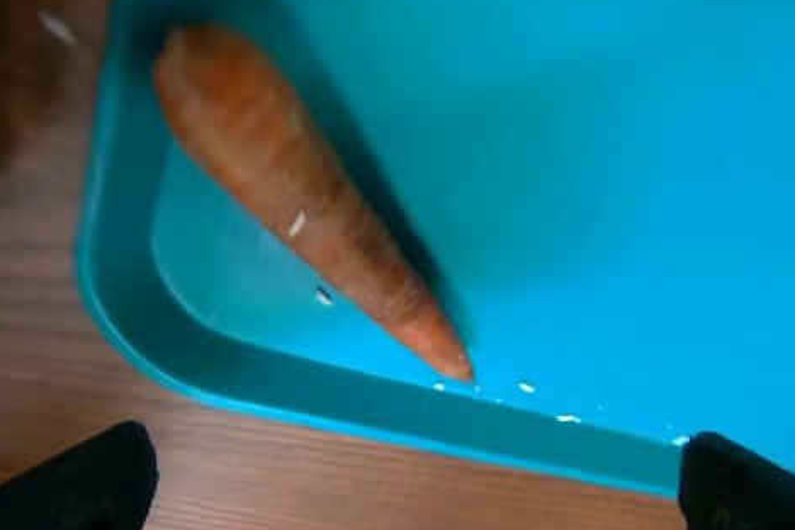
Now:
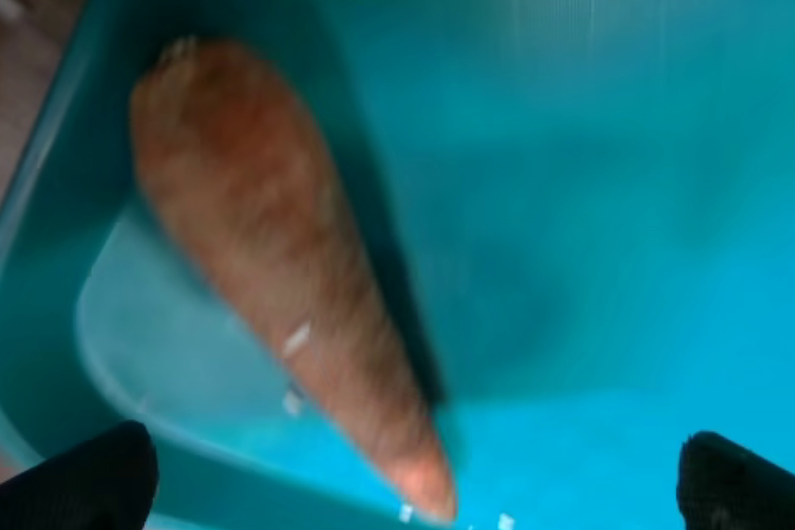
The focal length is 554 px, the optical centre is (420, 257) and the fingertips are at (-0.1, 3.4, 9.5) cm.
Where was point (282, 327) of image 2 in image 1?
[285, 221]
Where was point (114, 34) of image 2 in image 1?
[134, 37]
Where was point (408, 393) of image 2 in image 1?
[400, 267]
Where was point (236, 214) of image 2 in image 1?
[231, 139]
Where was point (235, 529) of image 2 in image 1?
[297, 405]
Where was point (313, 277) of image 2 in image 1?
[297, 177]
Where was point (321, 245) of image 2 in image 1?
[297, 152]
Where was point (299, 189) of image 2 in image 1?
[273, 114]
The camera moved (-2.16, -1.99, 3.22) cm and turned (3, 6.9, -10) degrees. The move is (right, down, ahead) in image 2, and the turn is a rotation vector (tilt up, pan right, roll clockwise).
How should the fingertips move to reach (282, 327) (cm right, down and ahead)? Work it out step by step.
In image 1: (285, 221)
Lens distortion: small
Corrected for the turn = (285, 221) rotated by (-3, -6.9, 10) degrees = (219, 220)
Parallax in y = 220 − 327 = -107 px
Pixels from centre = 220 − 257 = -37 px
Depth = (focal length × move down − pixels from centre × move ahead) ÷ parallax = (554 × (-1.99) − (-37) × 3.22) ÷ (-107) = (-1102.46 − (-119.14)) ÷ (-107) = -983.32 ÷ (-107) = 9.2 cm
Right of the camera = (x − centre x) × depth ÷ focal length = (282 − 420) × 9.2 ÷ 554 = -2.3 cm
Down from the camera = (y − centre y) × depth ÷ focal length = (327 − 257) × 9.2 ÷ 554 = 1.2 cm
From the fingertips = (right, down, depth) − fingertips = (-2.3, 1.2, 9.2) − (-0.1, 3.4, 9.5) = (-2.2, -2.2, -0.3) cm
Between the fingers? no
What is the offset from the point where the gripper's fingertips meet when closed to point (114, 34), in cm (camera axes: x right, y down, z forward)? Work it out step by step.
In image 1: (134, 37)
Lens distortion: small
Corrected for the turn = (134, 37) rotated by (-3, -6.9, 10) degrees = (95, 2)
Parallax in y = 2 − 34 = -32 px
Pixels from centre = 2 − 257 = -255 px
Depth = (focal length × move down − pixels from centre × move ahead) ÷ parallax = (554 × (-1.99) − (-255) × 3.22) ÷ (-32) = (-1102.46 − (-821.1)) ÷ (-32) = -281.36 ÷ (-32) = 8.8 cm
Right of the camera = (x − centre x) × depth ÷ focal length = (114 − 420) × 8.8 ÷ 554 = -4.9 cm
Down from the camera = (y − centre y) × depth ÷ focal length = (34 − 257) × 8.8 ÷ 554 = -3.5 cm
From the fingertips = (right, down, depth) − fingertips = (-4.9, -3.5, 8.8) − (-0.1, 3.4, 9.5) = (-4.8, -6.9, -0.7) cm
Between the fingers? no
